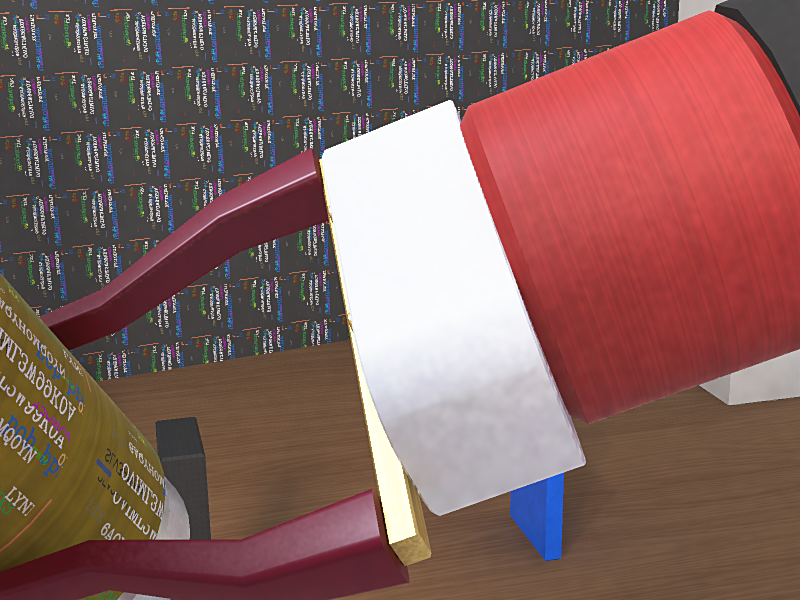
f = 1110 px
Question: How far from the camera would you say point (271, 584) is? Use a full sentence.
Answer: The scene depth at point (271, 584) is 0.20 metres.

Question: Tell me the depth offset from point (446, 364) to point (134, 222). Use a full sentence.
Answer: The camera's distance to point (134, 222) is greater than its distance to point (446, 364) by 3.08 metres.

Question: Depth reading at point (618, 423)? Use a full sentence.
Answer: The distance from the camera to point (618, 423) is 2.99 metres.

